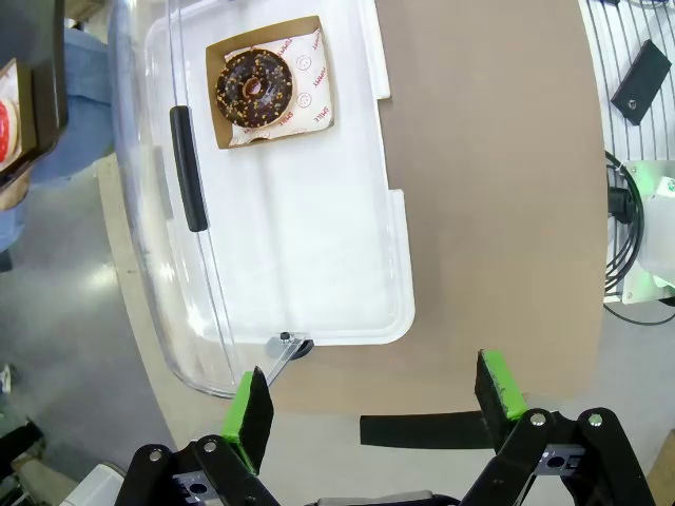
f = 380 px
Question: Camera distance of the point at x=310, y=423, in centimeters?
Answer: Roughly 145.3 cm.

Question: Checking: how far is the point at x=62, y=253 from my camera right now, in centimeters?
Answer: The depth is 171.6 cm.

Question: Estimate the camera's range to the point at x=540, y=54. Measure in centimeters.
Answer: Its depth is about 34.5 cm.

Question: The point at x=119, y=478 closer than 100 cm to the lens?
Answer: no

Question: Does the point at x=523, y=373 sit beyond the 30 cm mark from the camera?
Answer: yes

